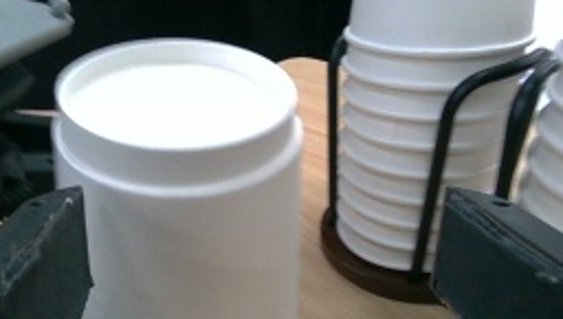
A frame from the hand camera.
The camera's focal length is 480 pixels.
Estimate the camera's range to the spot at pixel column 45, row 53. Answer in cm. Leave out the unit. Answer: 108.6
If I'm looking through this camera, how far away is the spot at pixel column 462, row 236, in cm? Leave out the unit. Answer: 9.0
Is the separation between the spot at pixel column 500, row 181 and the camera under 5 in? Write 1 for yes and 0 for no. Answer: 0
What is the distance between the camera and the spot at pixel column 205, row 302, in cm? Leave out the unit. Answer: 12.4
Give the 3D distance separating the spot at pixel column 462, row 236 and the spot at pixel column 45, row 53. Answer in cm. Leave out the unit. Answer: 118.9
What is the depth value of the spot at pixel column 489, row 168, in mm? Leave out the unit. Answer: 245
